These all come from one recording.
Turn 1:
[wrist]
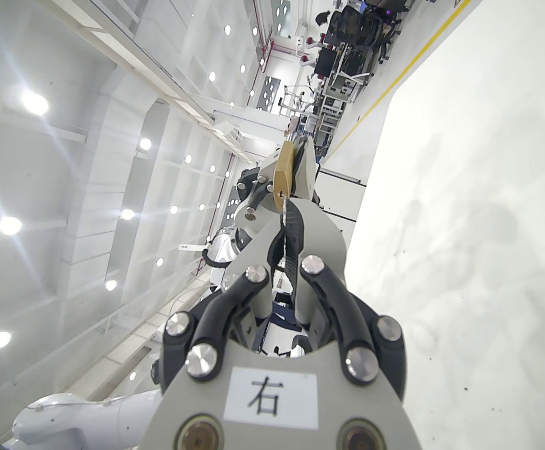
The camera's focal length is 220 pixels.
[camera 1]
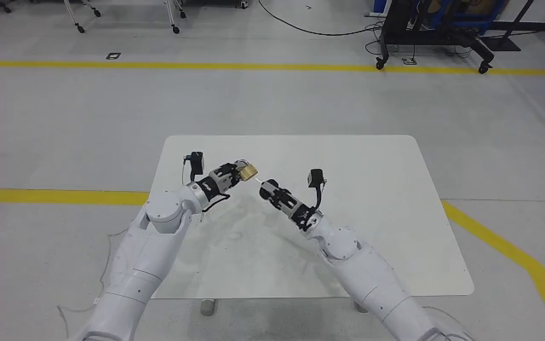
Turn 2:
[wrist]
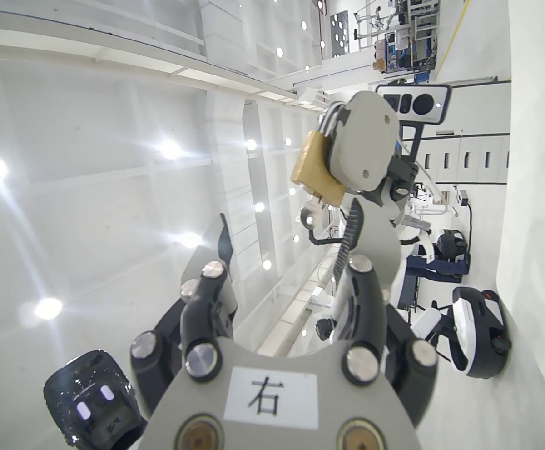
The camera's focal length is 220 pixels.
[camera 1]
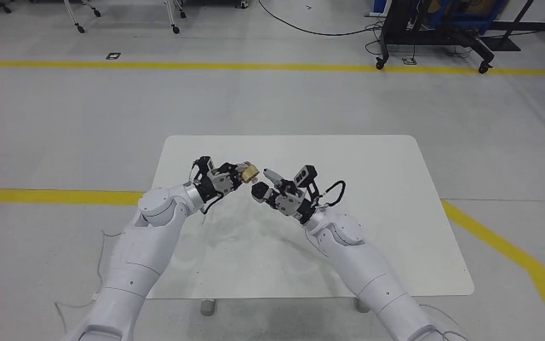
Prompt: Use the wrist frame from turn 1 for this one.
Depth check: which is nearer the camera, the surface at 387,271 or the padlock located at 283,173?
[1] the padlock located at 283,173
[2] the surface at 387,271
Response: 1

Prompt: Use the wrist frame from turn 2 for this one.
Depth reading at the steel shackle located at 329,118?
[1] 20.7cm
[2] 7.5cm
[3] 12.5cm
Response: 3

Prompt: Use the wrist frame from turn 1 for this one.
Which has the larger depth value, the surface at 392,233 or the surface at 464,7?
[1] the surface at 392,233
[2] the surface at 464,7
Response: 2

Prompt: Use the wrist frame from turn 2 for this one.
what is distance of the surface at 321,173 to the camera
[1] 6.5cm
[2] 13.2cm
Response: 2

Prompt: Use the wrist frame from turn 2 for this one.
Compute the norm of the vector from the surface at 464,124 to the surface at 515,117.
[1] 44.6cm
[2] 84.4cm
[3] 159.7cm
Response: 3

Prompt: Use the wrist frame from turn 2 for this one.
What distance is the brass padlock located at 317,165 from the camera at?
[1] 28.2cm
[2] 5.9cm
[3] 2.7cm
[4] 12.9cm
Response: 4

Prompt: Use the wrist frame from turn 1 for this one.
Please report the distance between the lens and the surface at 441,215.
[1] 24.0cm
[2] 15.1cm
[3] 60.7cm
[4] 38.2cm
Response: 1

